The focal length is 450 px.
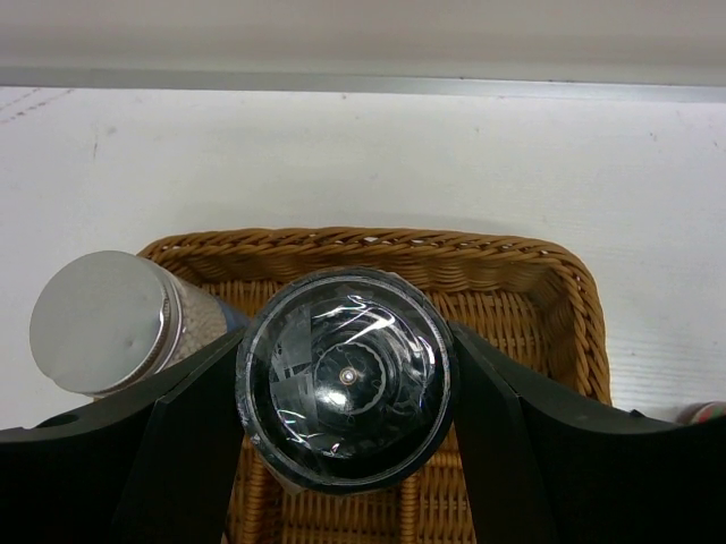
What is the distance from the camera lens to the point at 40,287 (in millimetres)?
361

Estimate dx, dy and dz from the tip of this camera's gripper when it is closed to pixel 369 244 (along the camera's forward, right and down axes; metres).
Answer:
(0.130, 0.008, -0.039)

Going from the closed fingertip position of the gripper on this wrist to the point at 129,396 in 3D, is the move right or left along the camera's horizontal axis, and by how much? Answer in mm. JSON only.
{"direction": "left", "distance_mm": 41}

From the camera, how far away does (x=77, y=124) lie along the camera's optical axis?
409mm

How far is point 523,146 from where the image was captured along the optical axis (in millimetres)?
355

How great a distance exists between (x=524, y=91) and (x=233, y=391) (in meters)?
0.359

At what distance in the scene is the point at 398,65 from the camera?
15.45 inches

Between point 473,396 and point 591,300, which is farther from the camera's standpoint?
point 591,300

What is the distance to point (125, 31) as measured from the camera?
1.253 feet

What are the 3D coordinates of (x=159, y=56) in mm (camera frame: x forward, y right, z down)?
(407, -189, -203)

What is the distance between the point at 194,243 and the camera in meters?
0.289

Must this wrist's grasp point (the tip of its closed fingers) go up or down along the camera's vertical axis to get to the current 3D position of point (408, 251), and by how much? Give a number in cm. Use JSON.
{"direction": "up", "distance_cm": 3.4}

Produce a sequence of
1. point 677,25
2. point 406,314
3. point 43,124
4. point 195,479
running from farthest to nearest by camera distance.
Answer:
point 43,124
point 677,25
point 406,314
point 195,479

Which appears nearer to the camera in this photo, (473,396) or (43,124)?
(473,396)

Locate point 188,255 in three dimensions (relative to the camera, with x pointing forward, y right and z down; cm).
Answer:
(29.2, -11.5, -1.3)

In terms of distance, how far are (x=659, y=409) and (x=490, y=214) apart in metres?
0.173

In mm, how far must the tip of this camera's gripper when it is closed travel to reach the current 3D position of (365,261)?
143

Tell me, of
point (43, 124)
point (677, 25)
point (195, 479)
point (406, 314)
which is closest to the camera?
point (195, 479)

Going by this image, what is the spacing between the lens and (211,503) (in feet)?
0.339

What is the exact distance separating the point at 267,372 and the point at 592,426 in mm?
76

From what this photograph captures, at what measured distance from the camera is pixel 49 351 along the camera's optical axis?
0.174 m

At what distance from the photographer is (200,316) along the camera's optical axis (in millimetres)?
200

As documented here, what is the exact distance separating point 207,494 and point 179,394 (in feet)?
0.098

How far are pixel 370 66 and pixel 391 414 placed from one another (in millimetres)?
357

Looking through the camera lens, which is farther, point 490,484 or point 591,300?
point 591,300

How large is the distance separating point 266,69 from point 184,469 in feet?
1.266

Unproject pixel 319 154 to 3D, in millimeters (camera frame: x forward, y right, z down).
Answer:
(371, -38, -101)
